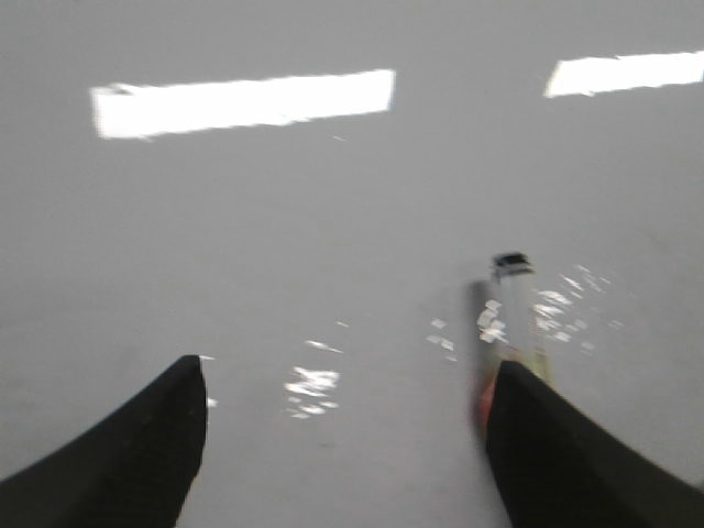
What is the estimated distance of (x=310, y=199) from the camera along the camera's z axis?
22.4 cm

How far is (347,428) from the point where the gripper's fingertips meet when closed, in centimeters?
10.1

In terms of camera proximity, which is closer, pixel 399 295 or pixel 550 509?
pixel 550 509

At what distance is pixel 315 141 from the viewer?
230 millimetres

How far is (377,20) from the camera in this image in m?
0.256

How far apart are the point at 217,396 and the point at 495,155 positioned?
168mm

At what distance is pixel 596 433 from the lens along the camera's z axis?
8.6cm

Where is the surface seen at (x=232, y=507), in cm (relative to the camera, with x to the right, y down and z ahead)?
(-4.2, 9.3, 19.1)

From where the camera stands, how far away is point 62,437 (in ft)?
0.578

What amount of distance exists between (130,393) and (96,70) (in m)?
0.118

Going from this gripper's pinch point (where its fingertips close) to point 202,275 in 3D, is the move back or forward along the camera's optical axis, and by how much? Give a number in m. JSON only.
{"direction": "forward", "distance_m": 0.086}

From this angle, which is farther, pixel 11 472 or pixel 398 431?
pixel 398 431

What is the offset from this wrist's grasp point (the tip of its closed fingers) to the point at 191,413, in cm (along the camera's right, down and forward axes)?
(-2.9, -0.2, -1.6)

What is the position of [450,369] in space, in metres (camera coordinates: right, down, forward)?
(0.042, 0.054, 0.231)

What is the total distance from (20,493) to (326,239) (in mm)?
163

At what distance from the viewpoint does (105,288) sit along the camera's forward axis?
0.621 feet

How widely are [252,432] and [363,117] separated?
139 millimetres

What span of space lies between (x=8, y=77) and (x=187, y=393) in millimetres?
157

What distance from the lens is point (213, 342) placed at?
199 mm

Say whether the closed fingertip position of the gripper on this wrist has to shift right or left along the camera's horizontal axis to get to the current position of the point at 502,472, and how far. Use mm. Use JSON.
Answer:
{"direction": "right", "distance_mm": 30}

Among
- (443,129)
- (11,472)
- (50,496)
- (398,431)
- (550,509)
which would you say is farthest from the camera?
(443,129)

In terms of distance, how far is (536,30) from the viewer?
0.293 metres

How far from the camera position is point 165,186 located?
20.4cm

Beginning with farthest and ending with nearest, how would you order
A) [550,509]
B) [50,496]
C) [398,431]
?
1. [398,431]
2. [550,509]
3. [50,496]

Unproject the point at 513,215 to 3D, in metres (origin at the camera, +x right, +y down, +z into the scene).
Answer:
(0.077, -0.013, 0.261)

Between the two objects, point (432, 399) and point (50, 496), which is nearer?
point (50, 496)

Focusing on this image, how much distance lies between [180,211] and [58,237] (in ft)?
0.134
